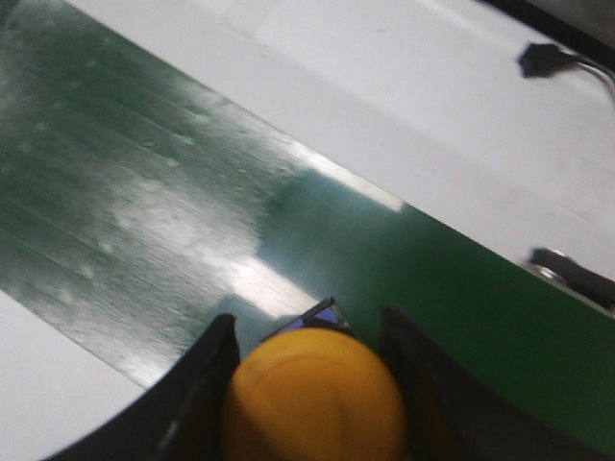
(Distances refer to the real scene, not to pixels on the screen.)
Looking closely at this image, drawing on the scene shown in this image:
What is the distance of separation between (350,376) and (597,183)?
30.4 centimetres

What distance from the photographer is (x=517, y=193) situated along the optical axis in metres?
0.32

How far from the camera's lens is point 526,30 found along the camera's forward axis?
1.135ft

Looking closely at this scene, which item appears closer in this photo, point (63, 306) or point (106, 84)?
point (63, 306)

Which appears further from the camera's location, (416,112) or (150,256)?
(416,112)

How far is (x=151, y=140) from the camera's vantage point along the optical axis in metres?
0.26

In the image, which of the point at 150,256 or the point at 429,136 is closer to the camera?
the point at 150,256

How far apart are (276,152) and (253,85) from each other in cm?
10.8

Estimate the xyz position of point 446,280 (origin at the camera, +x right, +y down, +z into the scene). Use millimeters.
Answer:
(71, 31, 237)

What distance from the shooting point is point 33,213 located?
0.25 metres

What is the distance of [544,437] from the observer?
0.06 meters

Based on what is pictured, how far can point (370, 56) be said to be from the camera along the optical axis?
345 mm

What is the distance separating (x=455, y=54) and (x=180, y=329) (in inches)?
10.49

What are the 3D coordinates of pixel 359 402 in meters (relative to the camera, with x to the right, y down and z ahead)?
(0.010, 0.033, 0.087)

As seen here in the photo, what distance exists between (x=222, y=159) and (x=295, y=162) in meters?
0.04

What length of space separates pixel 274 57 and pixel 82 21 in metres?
0.13

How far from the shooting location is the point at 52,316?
23.7 cm

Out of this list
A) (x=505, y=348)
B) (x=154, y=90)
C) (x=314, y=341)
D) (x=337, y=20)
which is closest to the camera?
(x=314, y=341)

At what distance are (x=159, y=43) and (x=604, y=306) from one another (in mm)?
332

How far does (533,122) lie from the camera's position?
331 mm

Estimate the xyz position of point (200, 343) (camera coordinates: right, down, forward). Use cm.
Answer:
(-2.1, 2.5, 9.7)

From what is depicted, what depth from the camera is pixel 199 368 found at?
86 mm

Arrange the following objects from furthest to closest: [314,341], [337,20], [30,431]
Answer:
[337,20] → [30,431] → [314,341]
